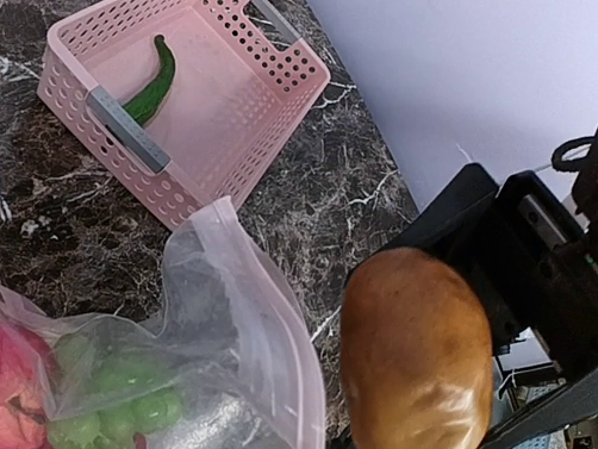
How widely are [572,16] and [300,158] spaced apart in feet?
1.744

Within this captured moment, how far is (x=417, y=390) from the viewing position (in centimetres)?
11.4

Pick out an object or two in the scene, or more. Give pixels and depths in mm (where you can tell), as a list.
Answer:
- bag (244,307)
- potato (417,362): 117 mm

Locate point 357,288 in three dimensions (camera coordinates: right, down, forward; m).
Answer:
(0.021, 0.023, 0.144)

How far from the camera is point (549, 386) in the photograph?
75.0 centimetres

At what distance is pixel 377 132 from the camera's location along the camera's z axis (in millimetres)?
721

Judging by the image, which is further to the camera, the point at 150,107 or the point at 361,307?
the point at 150,107

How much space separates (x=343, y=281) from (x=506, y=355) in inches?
20.79

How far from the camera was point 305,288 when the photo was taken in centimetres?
46.0

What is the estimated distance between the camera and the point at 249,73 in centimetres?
51.7

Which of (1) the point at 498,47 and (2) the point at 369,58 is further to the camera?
(2) the point at 369,58

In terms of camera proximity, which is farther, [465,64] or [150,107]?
[465,64]

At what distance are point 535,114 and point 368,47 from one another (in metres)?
0.350

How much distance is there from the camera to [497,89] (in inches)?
25.45

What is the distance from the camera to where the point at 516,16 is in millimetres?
581

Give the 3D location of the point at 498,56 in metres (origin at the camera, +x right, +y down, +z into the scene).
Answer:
(0.351, -0.301, 0.624)

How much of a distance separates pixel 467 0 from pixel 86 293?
0.738m

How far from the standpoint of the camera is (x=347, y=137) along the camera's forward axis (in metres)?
0.642
